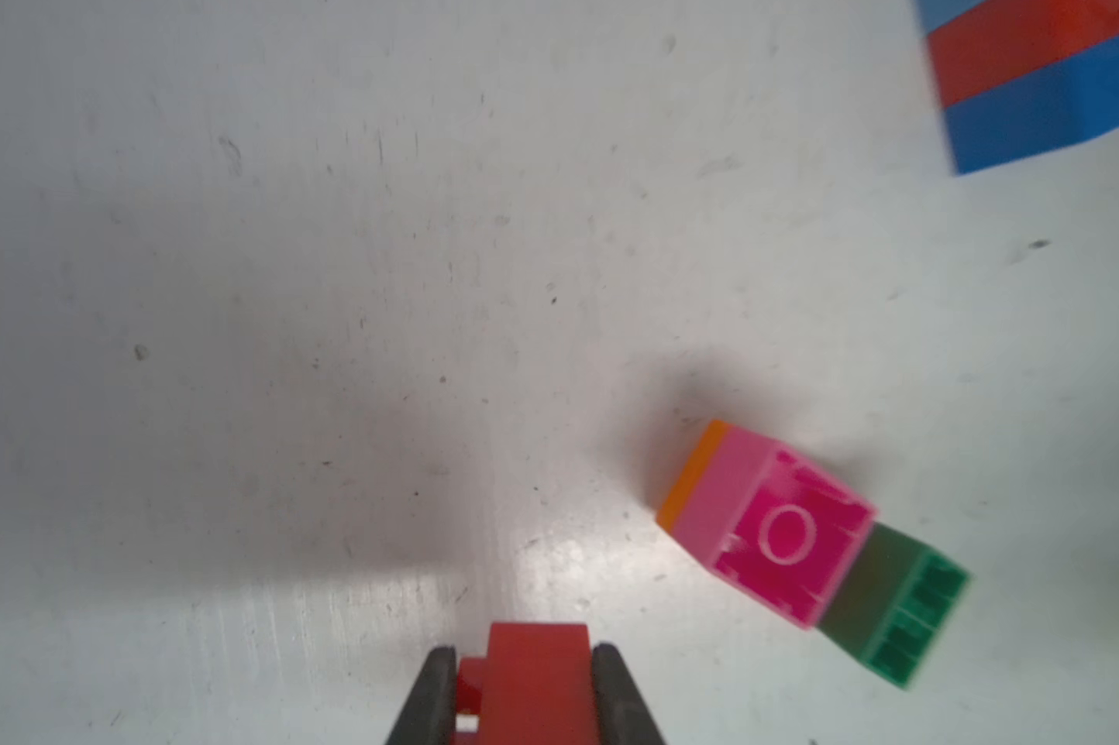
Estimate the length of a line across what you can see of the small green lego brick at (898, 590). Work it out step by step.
Real size ≈ 3.1 cm
Opposite edges: (857, 660), (926, 545)
Size in pixels = √((926 − 857)² + (660 − 545)²) = 134 px
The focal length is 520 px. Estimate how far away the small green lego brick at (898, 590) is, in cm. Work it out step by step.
Distance = focal length × real size / size in pixels = 520 × 3.1 / 134 = 12.0 cm
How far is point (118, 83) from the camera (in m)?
0.119
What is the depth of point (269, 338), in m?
0.129
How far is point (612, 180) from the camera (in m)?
0.135
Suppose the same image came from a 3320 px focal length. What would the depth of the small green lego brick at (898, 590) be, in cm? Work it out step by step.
Distance = focal length × real size / size in pixels = 3320 × 3.1 / 134 = 76.8 cm
